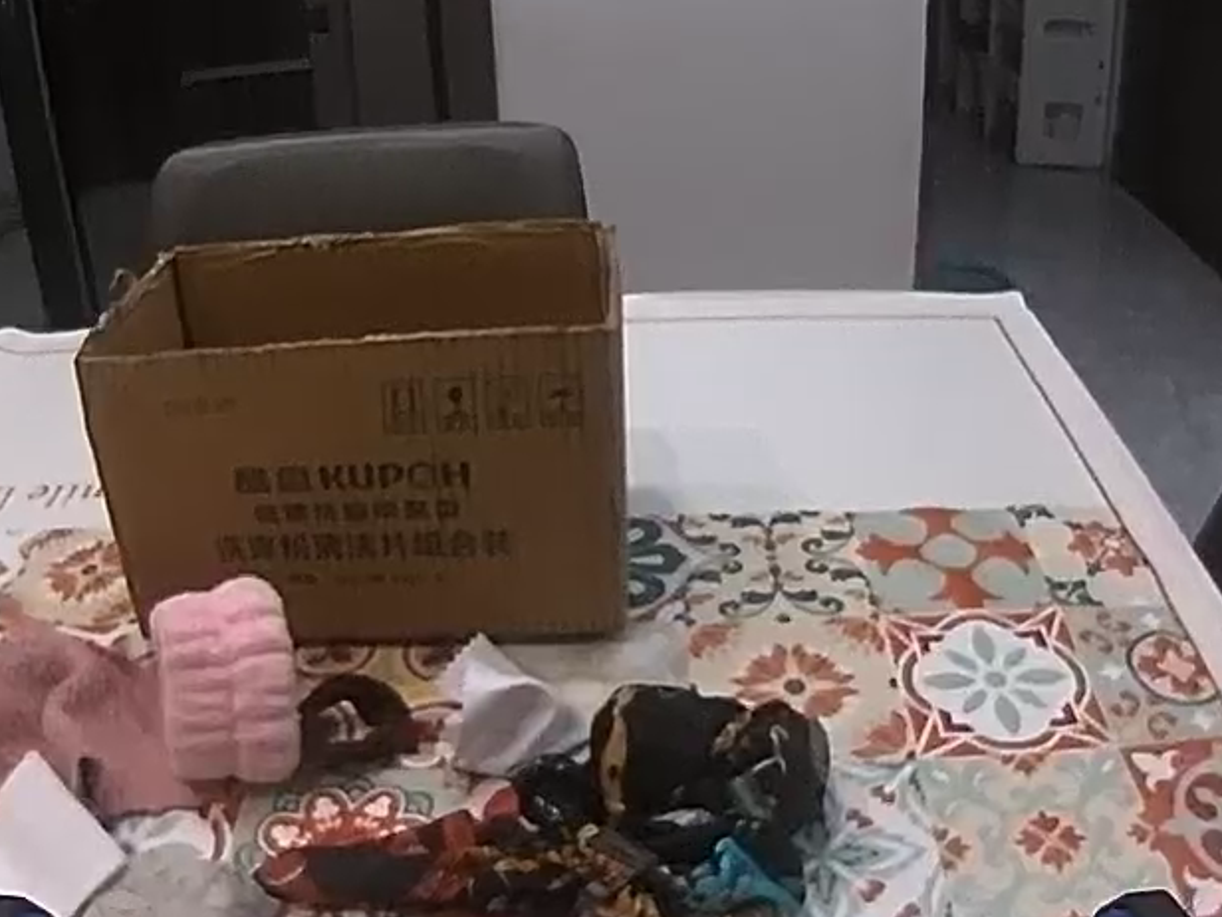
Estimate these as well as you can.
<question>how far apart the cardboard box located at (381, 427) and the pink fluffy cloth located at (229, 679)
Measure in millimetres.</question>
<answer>121 millimetres</answer>
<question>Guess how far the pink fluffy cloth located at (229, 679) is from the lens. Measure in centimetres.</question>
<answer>47 centimetres</answer>
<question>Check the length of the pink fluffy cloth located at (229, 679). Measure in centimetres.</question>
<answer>8 centimetres</answer>
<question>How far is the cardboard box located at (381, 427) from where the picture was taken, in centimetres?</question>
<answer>50 centimetres</answer>
